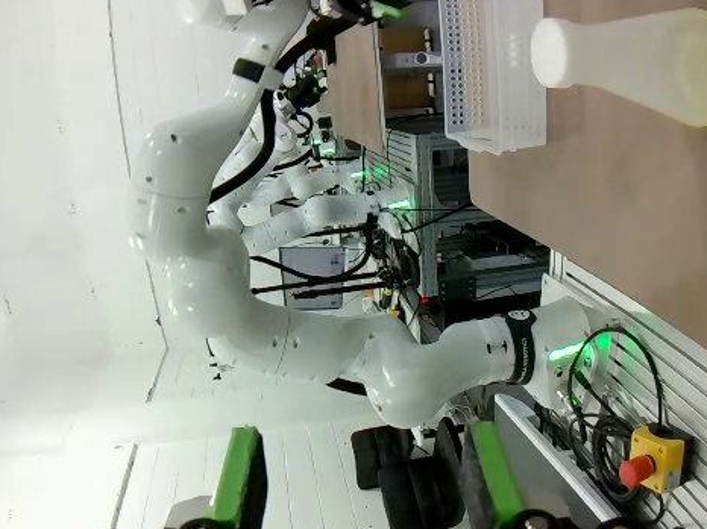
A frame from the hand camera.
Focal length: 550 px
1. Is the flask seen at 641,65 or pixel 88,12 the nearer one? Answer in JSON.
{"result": "flask seen at 641,65"}
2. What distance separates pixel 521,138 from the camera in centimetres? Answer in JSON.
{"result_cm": 69.0}
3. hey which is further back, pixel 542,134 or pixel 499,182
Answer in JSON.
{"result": "pixel 499,182"}
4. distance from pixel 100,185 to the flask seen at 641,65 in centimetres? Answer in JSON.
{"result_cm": 402.6}
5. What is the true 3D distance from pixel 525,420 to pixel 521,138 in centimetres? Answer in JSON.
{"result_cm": 62.2}
